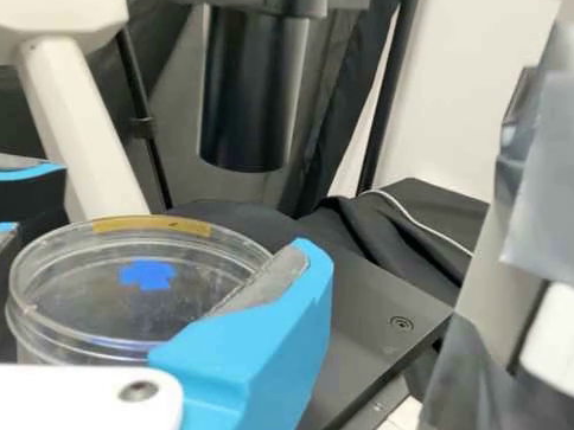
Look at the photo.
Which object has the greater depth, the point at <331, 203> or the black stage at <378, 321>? the point at <331, 203>
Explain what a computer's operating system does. It manages the computer's hardware and lets other programs run on it.
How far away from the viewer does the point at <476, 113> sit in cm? 92.4 centimetres
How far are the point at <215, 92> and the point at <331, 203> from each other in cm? 62.0 centimetres
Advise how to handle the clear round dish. Hold it gently by its sides and keep it level so the lid doesn't slip off.
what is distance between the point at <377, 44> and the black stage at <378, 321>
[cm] 81.4 centimetres
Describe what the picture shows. A gripper with blue and grey fingers is at a clear round dish with a blue mark on top, near a black platform with a dark cylinder above and black fabric behind.
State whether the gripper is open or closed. Partly open, around the dish
